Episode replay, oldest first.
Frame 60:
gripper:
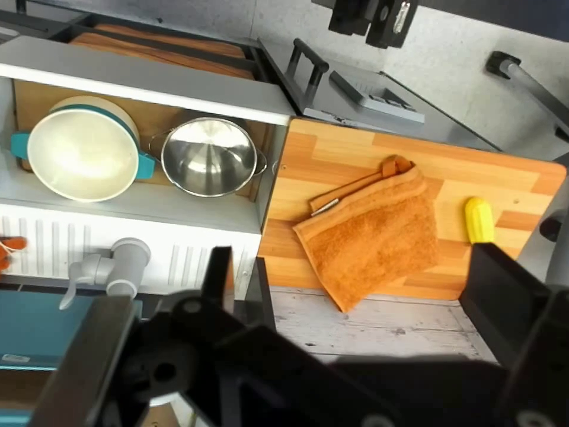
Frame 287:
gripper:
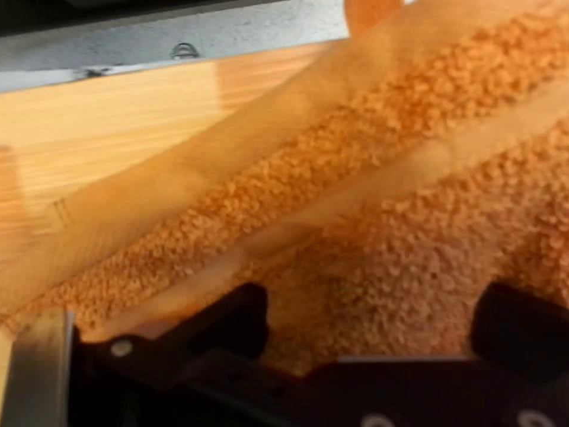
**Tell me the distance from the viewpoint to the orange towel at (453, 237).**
0.128 m

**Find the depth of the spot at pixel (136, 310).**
0.142 m

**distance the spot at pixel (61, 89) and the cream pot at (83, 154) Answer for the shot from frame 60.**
0.083 m

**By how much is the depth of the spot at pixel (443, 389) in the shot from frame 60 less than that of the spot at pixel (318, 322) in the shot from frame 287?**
0.055 m

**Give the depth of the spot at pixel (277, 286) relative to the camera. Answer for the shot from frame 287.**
0.139 m

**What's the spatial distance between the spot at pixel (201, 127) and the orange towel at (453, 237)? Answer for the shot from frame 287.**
0.083 m

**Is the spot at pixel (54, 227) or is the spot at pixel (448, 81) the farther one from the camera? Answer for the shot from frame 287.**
The spot at pixel (54, 227)

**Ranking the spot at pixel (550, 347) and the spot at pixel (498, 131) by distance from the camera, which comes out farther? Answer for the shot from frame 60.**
The spot at pixel (498, 131)

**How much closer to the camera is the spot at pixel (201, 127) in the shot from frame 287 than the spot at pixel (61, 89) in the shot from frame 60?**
0.394 m

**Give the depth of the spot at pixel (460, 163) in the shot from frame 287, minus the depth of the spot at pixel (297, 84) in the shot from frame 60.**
-0.506 m

